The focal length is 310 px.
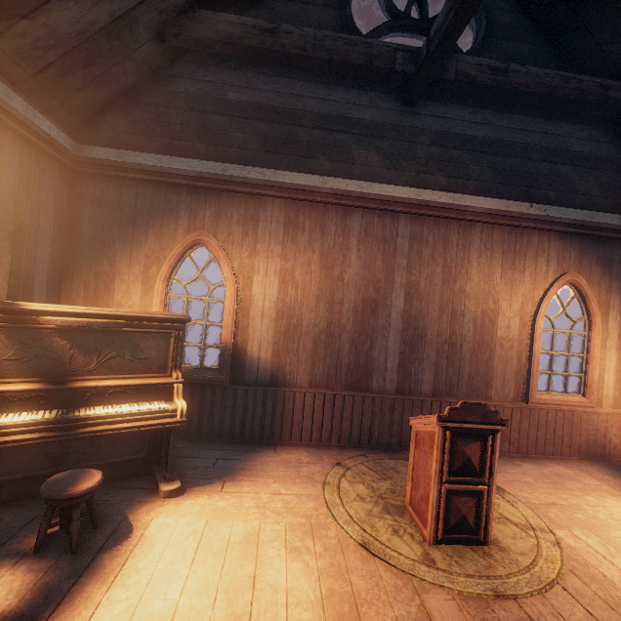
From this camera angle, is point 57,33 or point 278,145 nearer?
point 57,33

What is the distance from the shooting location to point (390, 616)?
7.01 feet

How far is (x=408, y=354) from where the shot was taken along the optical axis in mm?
4999

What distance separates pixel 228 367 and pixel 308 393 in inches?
49.6

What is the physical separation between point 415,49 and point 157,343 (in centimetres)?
531

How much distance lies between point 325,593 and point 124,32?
624cm

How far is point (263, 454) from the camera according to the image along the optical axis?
4363mm

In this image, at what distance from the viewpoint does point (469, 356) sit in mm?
5096

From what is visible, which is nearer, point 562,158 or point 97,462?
point 97,462

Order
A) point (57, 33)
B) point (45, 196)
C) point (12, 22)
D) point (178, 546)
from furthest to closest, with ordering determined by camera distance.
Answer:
point (45, 196), point (57, 33), point (12, 22), point (178, 546)

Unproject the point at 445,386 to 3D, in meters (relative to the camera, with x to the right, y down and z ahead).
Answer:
(2.19, 1.22, 5.06)

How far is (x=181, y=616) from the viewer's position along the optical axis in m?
2.00

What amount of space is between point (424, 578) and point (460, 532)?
651mm

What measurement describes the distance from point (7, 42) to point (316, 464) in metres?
5.89

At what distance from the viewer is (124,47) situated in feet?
13.2

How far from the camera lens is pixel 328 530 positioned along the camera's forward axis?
2.94 meters

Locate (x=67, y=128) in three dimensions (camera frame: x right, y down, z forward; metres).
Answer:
(-3.45, -2.59, 4.43)

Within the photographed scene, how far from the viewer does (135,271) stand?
4.61 metres

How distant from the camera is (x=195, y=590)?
2196mm

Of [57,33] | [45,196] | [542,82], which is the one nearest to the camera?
[57,33]

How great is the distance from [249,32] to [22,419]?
5.23 metres

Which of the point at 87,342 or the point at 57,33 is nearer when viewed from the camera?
the point at 87,342

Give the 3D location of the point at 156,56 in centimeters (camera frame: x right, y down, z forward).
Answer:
(-218, -361, 443)
